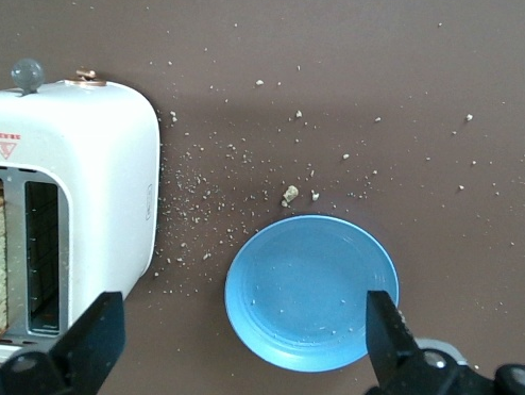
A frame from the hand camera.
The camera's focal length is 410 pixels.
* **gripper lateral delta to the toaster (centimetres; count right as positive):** -13.5
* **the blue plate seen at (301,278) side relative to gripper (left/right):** right
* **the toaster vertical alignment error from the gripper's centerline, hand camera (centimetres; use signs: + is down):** -5.0
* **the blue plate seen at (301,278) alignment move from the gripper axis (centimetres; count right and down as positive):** [4.4, 12.2]
